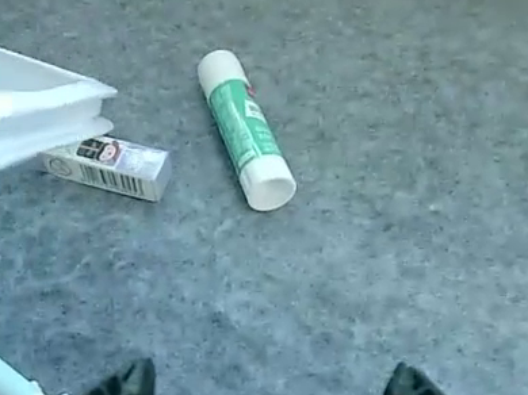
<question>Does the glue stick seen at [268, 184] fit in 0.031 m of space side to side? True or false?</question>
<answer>true</answer>
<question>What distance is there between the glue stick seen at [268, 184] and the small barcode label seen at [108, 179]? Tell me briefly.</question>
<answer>approx 0.065 m</answer>
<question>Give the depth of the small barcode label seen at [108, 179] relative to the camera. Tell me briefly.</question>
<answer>Close to 0.247 m.</answer>
